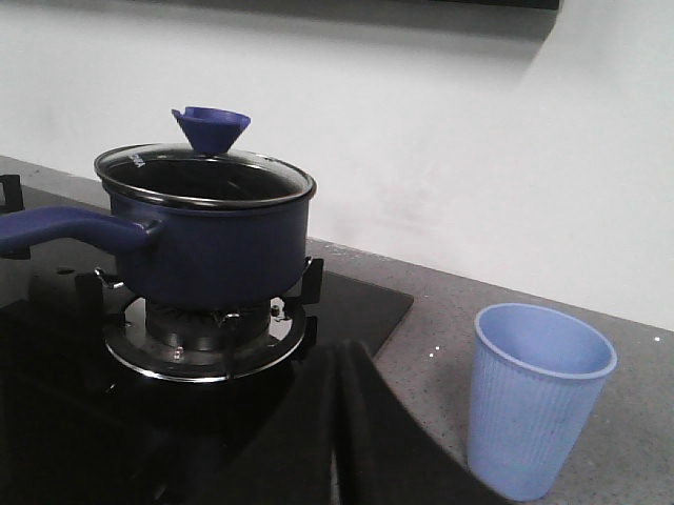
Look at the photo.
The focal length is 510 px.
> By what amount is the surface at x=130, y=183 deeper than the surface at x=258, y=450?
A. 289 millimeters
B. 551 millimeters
A
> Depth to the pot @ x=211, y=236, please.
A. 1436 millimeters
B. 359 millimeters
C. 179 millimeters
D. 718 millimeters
B
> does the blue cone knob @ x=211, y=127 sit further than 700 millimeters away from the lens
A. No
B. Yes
A
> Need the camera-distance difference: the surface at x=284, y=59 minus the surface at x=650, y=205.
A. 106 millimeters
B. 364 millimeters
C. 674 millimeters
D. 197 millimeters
A
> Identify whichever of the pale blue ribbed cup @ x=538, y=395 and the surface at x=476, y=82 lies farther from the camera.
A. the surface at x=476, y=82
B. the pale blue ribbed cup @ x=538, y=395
A
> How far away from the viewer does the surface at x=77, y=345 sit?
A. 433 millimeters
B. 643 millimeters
A
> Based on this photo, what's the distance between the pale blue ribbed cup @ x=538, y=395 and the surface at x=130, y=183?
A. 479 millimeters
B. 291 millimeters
B
